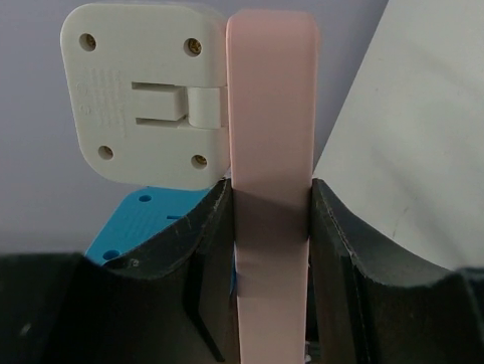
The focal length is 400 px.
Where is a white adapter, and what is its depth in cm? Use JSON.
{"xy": [146, 63], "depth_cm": 13.0}
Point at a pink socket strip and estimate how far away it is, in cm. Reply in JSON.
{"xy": [271, 44], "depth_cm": 11.5}
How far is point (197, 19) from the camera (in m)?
0.12
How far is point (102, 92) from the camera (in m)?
0.14
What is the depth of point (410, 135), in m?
0.48
